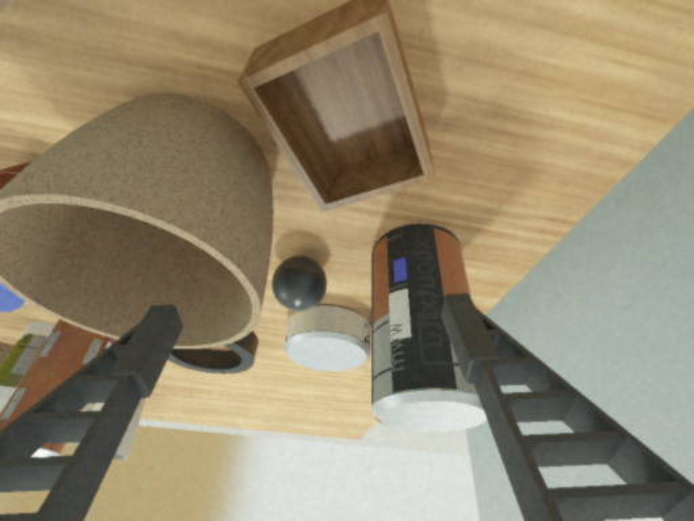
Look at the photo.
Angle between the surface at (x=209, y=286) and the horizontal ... 84°
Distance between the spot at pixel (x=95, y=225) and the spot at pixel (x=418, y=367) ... 198 millimeters
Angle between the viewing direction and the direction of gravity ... 51°
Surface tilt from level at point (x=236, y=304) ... 88°
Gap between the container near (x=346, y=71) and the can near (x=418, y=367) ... 55 millimeters
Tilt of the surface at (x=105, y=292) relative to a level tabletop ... 88°
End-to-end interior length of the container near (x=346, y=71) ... 68 millimeters
